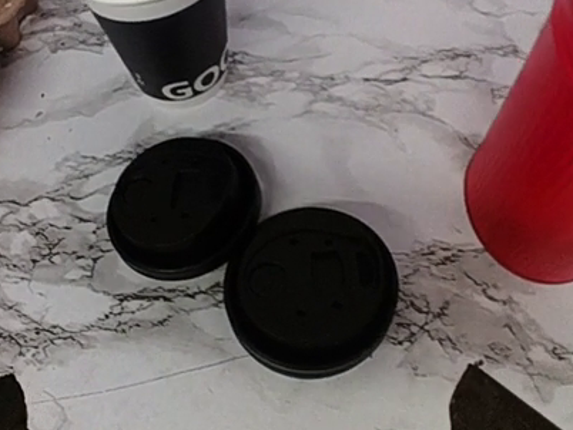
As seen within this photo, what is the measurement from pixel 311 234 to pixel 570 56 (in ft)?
0.485

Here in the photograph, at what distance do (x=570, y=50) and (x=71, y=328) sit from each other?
275 mm

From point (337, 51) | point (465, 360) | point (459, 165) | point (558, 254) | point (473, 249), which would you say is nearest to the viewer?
point (558, 254)

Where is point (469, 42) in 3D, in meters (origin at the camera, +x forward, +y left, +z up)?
(0.327, -0.136, 0.122)

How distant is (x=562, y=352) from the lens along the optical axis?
0.790ft

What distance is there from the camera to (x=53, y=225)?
281mm

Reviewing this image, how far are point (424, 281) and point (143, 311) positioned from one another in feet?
0.504

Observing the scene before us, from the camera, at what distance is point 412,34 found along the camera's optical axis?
1.082 ft

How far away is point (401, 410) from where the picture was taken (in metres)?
0.235

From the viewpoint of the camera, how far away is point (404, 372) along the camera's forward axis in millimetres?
243

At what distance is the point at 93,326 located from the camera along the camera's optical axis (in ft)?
0.841

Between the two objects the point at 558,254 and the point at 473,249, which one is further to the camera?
the point at 473,249

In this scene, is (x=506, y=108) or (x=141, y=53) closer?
(x=506, y=108)

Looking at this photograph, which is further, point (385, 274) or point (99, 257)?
point (99, 257)

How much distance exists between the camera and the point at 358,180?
287 millimetres

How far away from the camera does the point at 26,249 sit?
0.275 m

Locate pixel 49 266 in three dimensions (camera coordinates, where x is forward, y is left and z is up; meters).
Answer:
(0.271, 0.141, -0.034)

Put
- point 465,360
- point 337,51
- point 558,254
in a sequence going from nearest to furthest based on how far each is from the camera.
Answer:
point 558,254 < point 465,360 < point 337,51

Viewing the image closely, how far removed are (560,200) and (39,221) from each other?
0.943 ft

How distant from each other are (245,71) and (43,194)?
0.158 meters

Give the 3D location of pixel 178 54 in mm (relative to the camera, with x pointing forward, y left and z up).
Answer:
(256, 59, 88)

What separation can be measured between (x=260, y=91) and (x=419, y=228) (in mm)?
135

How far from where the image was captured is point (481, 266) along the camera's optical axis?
263mm
